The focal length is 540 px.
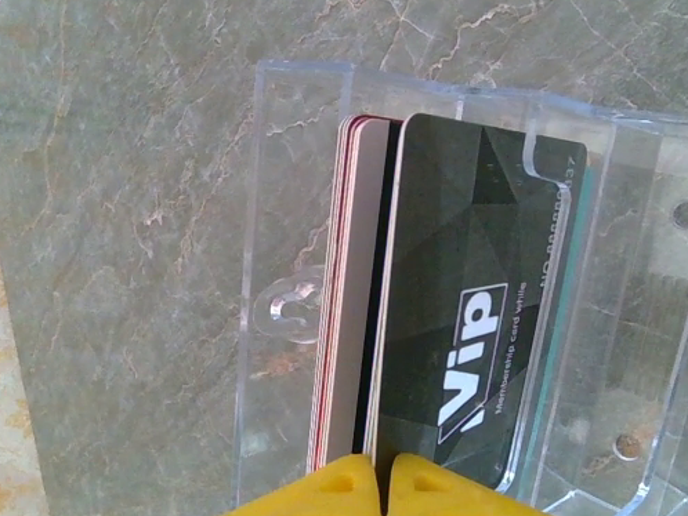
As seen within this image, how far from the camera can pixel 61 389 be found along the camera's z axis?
46.1 centimetres

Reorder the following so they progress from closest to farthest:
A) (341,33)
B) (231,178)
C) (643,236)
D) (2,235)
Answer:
(643,236) → (341,33) → (231,178) → (2,235)

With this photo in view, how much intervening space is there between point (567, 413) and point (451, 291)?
0.352 ft

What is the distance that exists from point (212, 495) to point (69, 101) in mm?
283

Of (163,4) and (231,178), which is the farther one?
(163,4)

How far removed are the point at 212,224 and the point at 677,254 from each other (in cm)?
22.0

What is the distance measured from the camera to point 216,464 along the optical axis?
312 millimetres

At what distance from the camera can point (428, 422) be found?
9.0cm

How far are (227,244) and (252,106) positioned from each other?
70 mm

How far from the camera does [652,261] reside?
0.147m

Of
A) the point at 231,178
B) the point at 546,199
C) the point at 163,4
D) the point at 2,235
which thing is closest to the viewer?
the point at 546,199

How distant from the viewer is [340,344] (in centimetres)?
8.3

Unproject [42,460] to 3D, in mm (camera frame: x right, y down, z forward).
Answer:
(-278, 188, 512)

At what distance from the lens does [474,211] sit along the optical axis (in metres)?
0.088

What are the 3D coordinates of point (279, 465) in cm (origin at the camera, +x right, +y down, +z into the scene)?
(-3.2, 10.5, 27.2)

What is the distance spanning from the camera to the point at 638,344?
15.1cm

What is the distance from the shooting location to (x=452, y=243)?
0.085 m

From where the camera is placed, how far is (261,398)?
27.7cm

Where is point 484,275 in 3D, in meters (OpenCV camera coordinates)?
(0.025, 0.003, 0.093)

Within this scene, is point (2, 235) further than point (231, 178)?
Yes

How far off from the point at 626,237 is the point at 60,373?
1.486 feet

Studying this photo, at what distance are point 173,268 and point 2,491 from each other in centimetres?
41.8

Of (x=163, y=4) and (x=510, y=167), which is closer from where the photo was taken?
(x=510, y=167)
